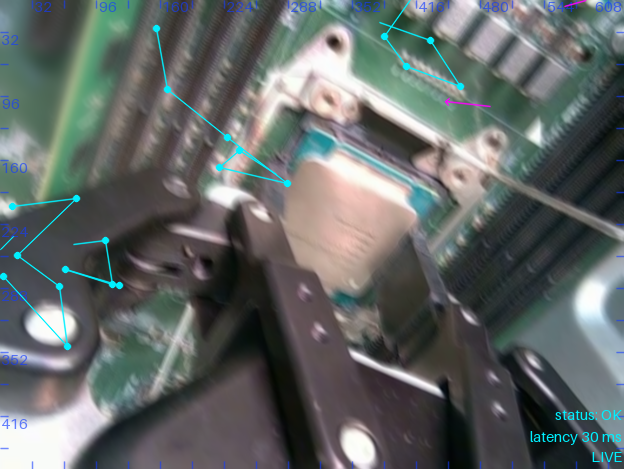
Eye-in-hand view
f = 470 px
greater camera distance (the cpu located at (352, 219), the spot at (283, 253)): cpu located at (352, 219)
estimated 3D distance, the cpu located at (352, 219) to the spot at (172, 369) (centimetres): 11
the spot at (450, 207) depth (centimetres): 15
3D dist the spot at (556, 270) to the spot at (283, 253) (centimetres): 11
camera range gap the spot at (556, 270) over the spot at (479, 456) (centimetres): 9
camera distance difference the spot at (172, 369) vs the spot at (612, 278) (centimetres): 3
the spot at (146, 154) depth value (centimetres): 14
